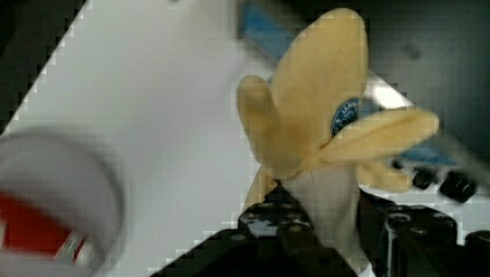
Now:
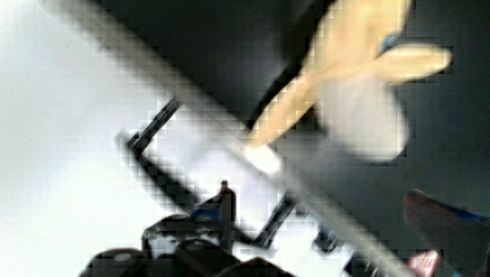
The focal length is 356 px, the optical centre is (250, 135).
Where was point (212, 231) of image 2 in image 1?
on the gripper
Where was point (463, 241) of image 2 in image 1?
on the gripper
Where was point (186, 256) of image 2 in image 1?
on the gripper
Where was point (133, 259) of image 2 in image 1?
on the gripper
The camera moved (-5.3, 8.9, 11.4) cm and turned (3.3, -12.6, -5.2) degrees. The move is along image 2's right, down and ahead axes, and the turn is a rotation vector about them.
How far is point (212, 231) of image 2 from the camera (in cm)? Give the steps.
Same point in image 1: it moves with the camera, so can't triangulate
Depth ~ 11.3 cm
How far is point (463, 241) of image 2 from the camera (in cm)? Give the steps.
Same point in image 1: it moves with the camera, so can't triangulate
Depth ~ 12.6 cm
